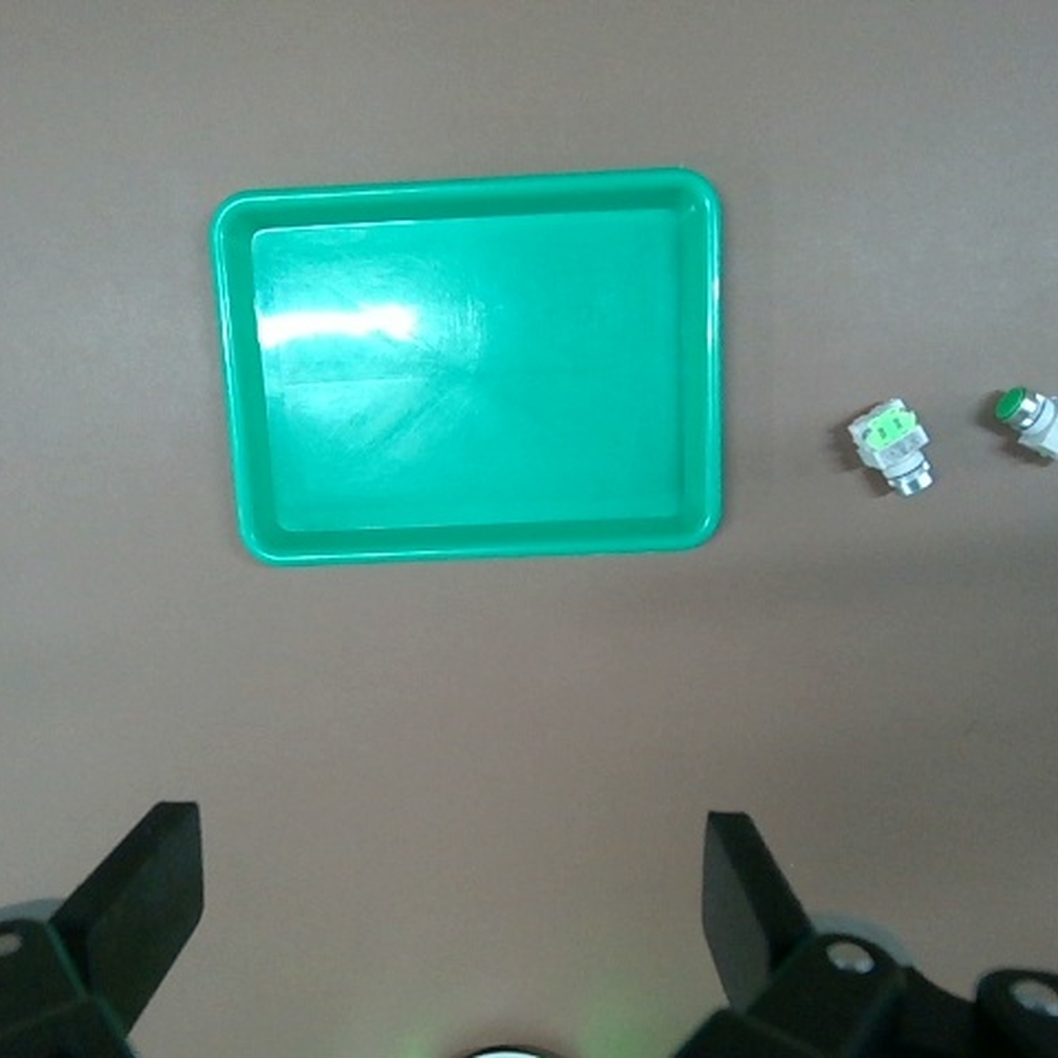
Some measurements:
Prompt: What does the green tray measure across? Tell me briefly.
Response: The green tray is approximately 33.4 centimeters in width.

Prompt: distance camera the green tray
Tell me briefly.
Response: The camera is separated from the green tray by 59.7 centimeters.

